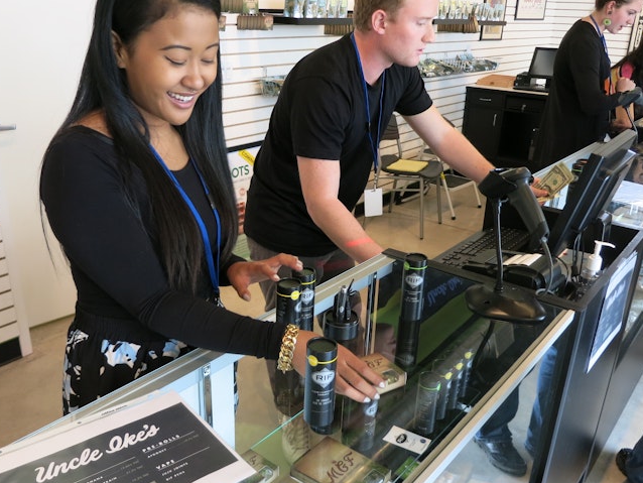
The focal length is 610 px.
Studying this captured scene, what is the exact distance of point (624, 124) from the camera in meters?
3.81

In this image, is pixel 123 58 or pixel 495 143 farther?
pixel 495 143

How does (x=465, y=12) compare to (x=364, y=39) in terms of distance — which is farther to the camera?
(x=465, y=12)

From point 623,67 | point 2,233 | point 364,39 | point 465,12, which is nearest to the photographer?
point 364,39

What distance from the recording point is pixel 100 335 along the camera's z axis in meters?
1.26

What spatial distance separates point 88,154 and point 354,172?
1.17 metres

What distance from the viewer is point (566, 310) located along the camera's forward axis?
59.2 inches

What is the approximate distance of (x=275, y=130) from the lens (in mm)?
2071

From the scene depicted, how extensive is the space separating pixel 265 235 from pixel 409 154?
433cm

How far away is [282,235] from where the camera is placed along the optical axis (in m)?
2.13

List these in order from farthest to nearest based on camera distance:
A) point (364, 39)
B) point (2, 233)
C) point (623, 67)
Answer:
point (623, 67) → point (2, 233) → point (364, 39)

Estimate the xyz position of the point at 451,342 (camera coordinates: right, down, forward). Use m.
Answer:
(0.31, 0.24, 1.47)

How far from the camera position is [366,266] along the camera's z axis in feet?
5.30

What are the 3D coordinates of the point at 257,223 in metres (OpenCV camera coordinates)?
(-0.23, -0.07, 2.20)

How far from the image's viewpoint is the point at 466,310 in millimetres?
1524

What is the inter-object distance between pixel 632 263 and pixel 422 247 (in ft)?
9.65

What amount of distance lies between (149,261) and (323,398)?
1.33 feet

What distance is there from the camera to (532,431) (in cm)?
160

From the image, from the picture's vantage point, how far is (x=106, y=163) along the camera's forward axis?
110cm

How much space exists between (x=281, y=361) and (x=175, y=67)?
0.58 metres

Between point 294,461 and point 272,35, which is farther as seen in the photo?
point 272,35

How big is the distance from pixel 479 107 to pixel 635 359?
4711 millimetres

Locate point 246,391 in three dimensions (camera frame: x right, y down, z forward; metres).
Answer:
(-0.16, 0.32, 1.27)
